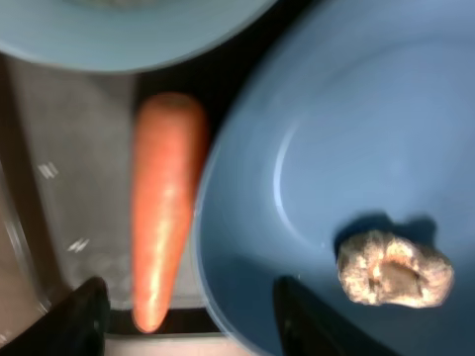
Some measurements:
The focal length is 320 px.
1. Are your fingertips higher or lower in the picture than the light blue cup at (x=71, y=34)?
lower
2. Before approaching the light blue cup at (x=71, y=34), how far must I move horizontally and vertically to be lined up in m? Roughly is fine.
0.03 metres left and 0.07 metres up
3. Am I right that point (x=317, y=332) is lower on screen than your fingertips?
yes
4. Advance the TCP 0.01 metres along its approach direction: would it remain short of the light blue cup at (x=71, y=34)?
yes
